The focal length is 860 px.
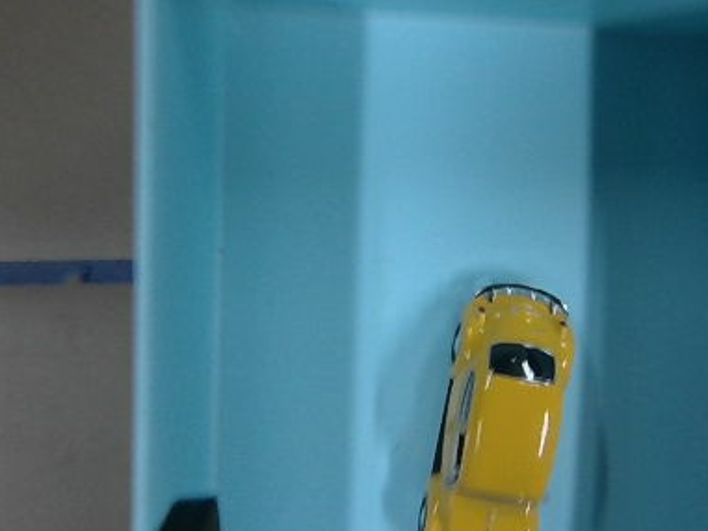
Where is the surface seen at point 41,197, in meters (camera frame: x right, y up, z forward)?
(-0.129, 0.028, 0.366)

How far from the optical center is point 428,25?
0.355 meters

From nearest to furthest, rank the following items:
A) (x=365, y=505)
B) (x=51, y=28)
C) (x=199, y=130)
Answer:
(x=199, y=130) → (x=51, y=28) → (x=365, y=505)

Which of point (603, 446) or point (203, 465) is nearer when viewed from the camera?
point (203, 465)

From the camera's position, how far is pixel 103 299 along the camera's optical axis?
0.370 metres

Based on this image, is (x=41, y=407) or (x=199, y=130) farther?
(x=41, y=407)

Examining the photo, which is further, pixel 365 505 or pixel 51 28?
pixel 365 505

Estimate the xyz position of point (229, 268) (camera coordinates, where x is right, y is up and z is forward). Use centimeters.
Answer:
(-5.1, -0.1, 36.5)

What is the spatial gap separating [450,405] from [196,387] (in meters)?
0.102

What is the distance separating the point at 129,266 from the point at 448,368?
0.141 metres

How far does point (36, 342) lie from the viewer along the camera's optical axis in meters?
0.374

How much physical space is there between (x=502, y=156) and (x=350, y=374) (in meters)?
0.113

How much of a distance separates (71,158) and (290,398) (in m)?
0.135

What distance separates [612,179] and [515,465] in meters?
0.127

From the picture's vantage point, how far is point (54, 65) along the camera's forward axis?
1.177 ft

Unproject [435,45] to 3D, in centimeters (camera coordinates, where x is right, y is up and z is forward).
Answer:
(3.4, 9.2, 35.6)

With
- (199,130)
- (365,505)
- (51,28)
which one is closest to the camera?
(199,130)

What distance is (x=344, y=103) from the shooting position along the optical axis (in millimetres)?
357

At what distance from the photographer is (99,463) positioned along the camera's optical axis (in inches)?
14.97

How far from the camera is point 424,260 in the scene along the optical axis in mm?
367

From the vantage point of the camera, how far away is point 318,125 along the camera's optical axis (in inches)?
14.09

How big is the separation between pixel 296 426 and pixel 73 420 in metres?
0.093

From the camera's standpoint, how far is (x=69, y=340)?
0.373 m
